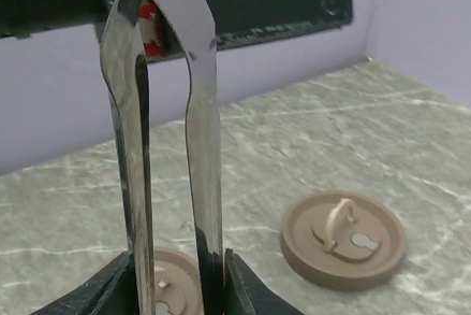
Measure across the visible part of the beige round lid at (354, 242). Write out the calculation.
Actual size ≈ 11.1 cm
Edges: (283, 228), (404, 253)
Size in pixels = sqrt((404 - 283)^2 + (253 - 228)^2) = 124 px
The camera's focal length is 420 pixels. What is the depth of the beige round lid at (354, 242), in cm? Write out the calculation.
Depth = focal length * actual size / size in pixels = 420 * 11.1 / 124 = 37.6 cm
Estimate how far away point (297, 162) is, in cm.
51.7
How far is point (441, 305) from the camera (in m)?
0.361
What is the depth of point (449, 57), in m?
0.588
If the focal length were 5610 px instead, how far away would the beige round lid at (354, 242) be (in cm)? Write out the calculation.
Depth = focal length * actual size / size in pixels = 5610 * 11.1 / 124 = 502.2 cm
